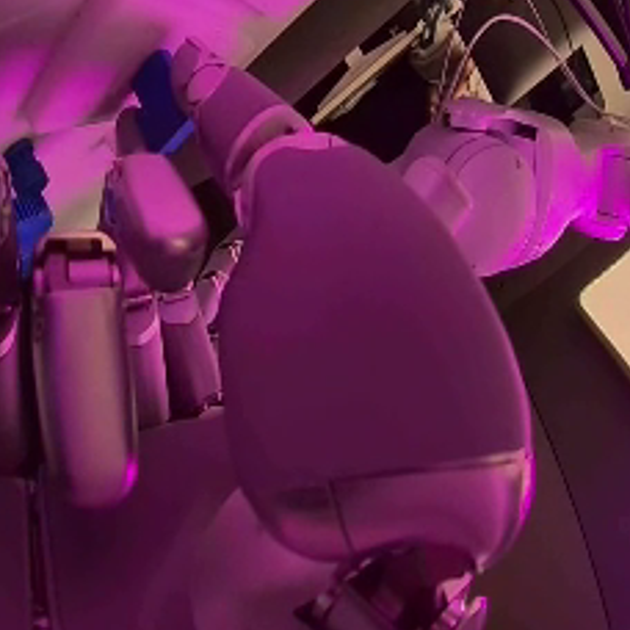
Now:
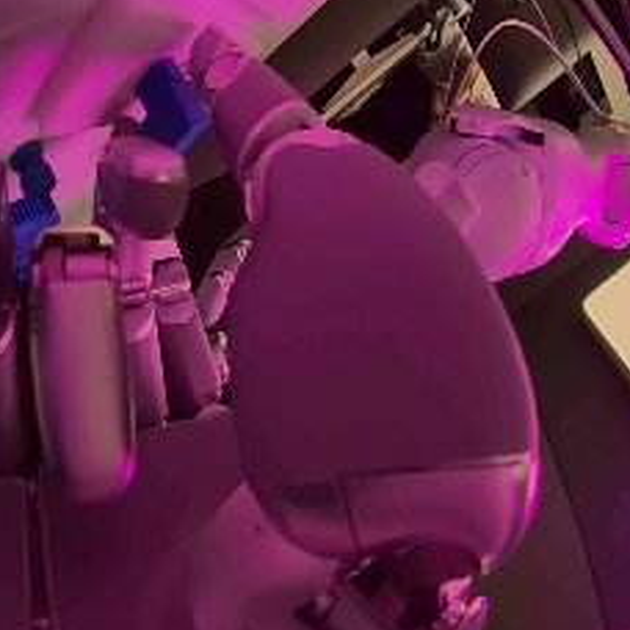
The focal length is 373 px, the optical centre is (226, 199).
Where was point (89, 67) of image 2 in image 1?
[79, 63]
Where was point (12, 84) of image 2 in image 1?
[2, 81]
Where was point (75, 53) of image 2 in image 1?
[65, 49]
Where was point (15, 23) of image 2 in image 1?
[4, 19]
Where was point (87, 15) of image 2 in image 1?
[76, 10]
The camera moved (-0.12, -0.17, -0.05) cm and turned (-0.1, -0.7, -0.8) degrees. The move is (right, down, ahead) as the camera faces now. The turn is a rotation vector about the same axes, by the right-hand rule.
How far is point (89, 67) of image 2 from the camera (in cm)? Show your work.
Same point in image 1: (79, 63)
Lens distortion: too large to triangulate
Depth by eye ≈ 10.3 cm
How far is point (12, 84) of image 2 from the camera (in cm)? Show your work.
Same point in image 1: (2, 81)
Lens distortion: too large to triangulate
Depth by eye ≈ 9.4 cm
